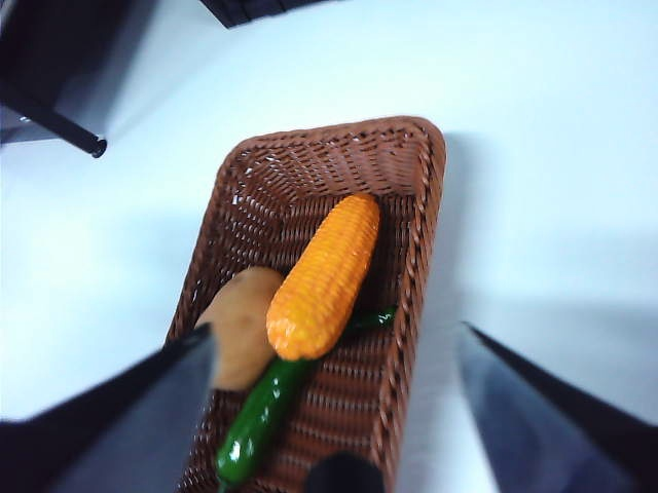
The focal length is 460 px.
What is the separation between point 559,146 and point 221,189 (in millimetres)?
259

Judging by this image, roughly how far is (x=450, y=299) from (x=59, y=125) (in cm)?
53.9

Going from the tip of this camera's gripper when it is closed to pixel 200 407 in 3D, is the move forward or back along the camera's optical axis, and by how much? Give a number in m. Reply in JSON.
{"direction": "back", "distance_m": 0.022}

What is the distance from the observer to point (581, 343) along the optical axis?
277 mm

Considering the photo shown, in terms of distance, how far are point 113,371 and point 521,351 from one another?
38.5 centimetres

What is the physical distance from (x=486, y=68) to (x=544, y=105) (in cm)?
6.3

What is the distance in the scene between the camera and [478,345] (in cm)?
10.0

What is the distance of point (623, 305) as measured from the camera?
27.3 cm

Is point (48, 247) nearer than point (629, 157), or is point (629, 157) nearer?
point (629, 157)

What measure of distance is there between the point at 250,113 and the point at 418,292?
0.327 m

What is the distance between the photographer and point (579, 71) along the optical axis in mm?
341

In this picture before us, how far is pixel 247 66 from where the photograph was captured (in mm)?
545

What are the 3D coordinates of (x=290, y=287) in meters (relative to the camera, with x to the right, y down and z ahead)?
(-0.029, 0.027, 0.292)

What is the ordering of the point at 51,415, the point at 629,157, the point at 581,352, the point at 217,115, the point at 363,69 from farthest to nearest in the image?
the point at 217,115 > the point at 363,69 > the point at 629,157 > the point at 581,352 > the point at 51,415

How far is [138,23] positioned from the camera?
72.5 cm

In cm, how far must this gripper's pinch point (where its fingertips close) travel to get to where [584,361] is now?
21.0

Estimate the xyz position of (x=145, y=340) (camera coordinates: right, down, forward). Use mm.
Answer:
(-188, 94, 458)

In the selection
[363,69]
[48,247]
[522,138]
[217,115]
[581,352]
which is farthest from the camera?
[48,247]

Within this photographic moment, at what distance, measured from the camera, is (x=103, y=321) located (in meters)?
0.502

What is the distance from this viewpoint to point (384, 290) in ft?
1.106

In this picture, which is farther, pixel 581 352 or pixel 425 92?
pixel 425 92

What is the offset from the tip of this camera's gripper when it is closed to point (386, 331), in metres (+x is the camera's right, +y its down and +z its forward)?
(0.034, 0.031, 0.204)

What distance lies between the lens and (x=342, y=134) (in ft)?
1.106

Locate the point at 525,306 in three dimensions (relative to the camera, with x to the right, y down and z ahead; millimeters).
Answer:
(121, 40, 299)

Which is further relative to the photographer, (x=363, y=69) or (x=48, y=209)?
(x=48, y=209)

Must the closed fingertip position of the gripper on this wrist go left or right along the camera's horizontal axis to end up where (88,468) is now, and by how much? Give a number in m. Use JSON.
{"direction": "left", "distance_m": 0.029}

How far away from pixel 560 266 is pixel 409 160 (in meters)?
0.121
